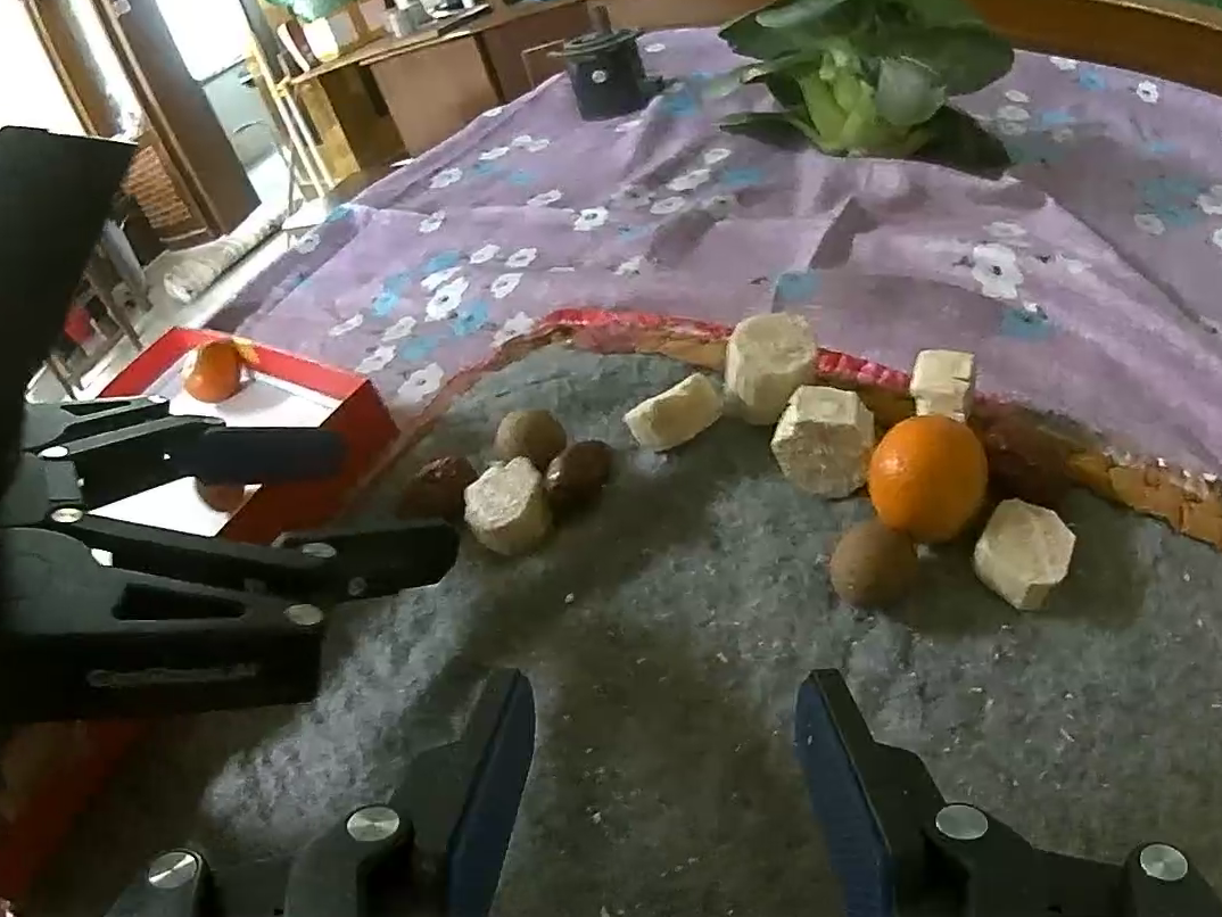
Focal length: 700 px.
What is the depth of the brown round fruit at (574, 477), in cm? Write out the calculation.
Real span ≈ 2.2 cm
Opposite edges: (546, 492), (611, 460)
Span in the image = √((611 - 546)² + (492 - 460)²) = 72 px
Distance = focal length × real span / span in the image = 700 × 2.2 / 72 = 21.4 cm
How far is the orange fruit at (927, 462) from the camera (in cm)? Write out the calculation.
Real span ≈ 3.2 cm
Opposite edges: (927, 415), (927, 542)
Span in the image = 542 - 415 = 127 px
Distance = focal length × real span / span in the image = 700 × 3.2 / 127 = 17.6 cm
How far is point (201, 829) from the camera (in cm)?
16.5
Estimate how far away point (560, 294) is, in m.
0.304
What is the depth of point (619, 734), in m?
0.169
